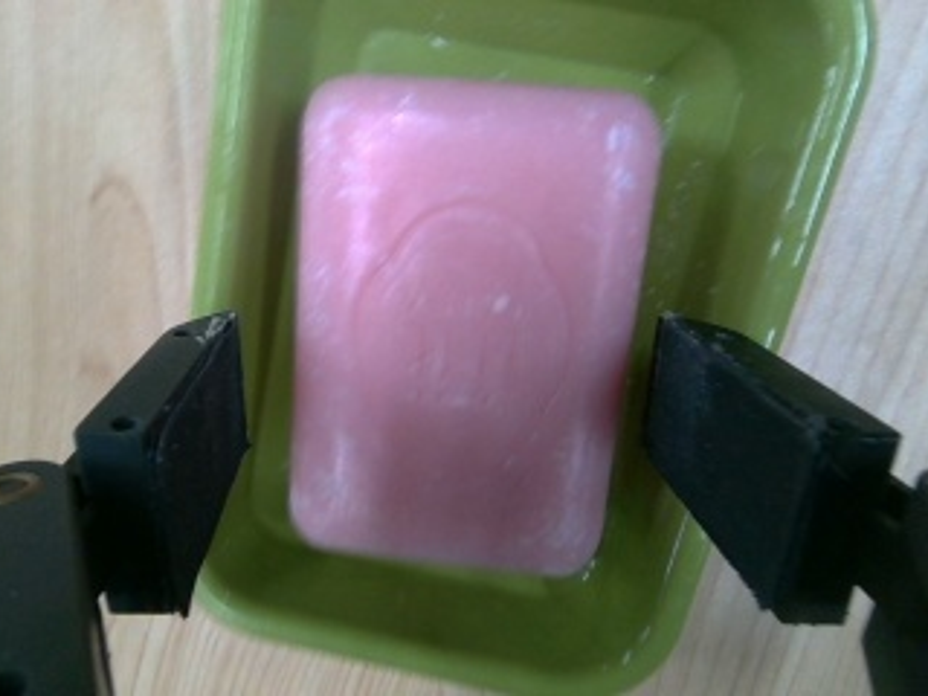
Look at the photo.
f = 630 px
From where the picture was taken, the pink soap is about 93 millimetres away.
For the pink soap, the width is 50 millimetres.
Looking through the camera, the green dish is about 88 millimetres away.
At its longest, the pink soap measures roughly 75 millimetres.
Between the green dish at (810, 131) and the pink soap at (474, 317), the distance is 54 millimetres.
